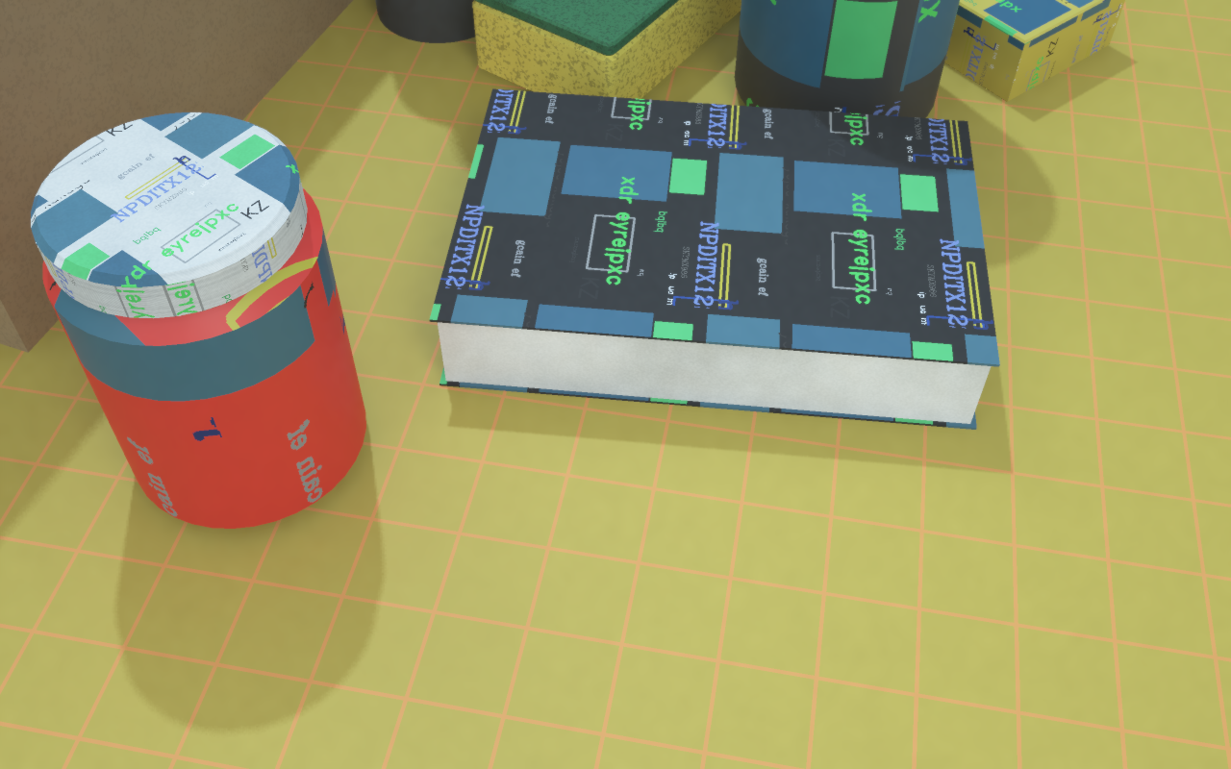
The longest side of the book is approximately 180 mm.
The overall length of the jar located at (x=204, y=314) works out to 122 mm.
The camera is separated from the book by 416 mm.
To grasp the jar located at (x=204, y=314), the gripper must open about 71 mm.
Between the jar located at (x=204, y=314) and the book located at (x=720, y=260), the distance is 174 mm.
